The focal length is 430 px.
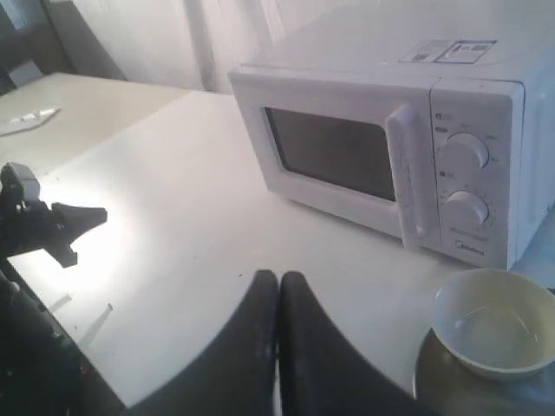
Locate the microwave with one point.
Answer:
[390,147]

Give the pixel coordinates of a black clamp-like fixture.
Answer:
(43, 227)

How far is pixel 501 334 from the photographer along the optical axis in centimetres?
40.0

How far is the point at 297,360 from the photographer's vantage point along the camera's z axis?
7.5 centimetres

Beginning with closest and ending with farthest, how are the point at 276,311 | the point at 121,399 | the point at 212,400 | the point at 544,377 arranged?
the point at 212,400, the point at 276,311, the point at 544,377, the point at 121,399

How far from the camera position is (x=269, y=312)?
0.312 feet

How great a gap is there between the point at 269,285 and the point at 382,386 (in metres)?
0.044

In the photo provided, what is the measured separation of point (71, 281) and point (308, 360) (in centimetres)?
79.1

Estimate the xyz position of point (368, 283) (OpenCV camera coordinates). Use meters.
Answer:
(0.114, 0.114, 0.526)

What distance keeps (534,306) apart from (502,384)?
78 mm

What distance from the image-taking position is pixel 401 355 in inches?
16.99

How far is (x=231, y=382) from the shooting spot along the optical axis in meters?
0.066

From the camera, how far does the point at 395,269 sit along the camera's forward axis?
53.2cm

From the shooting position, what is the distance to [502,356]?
38.3cm

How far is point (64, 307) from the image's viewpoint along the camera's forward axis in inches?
27.64

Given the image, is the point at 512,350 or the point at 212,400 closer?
the point at 212,400

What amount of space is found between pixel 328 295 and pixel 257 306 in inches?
17.91

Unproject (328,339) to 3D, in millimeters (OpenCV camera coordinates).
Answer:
(10, 28, 82)

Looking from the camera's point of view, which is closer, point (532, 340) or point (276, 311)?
point (276, 311)
